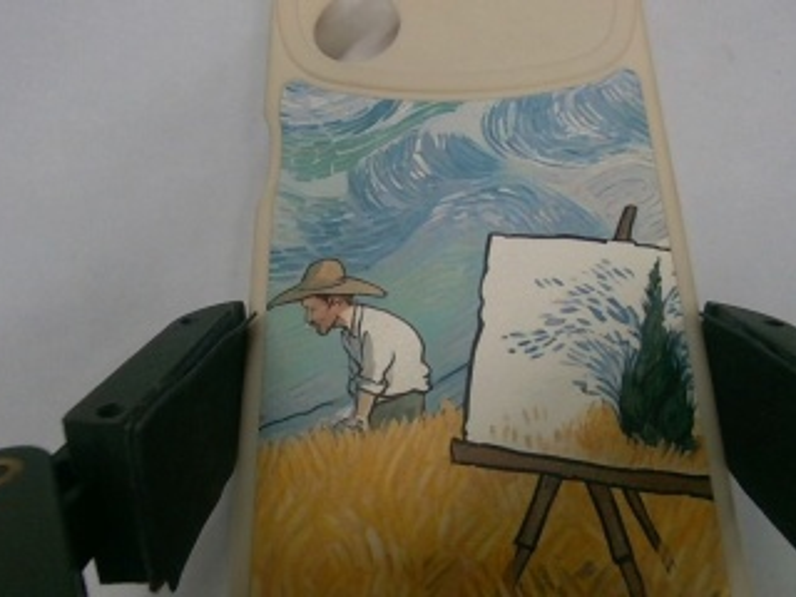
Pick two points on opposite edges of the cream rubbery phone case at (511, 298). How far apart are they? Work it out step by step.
True size ~ 7.0 cm
Edge pixels: (252, 298), (695, 298)
Size in the image = 695 - 252 = 443 px
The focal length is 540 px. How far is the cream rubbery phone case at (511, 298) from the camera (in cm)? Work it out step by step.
Distance from the camera = focal length * true size / size in the image = 540 * 7.0 / 443 = 8.5 cm
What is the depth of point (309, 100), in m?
0.109
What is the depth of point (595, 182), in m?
0.101
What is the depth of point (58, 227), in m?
0.113
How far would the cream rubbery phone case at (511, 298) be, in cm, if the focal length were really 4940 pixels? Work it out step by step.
Distance from the camera = focal length * true size / size in the image = 4940 * 7.0 / 443 = 78.1 cm
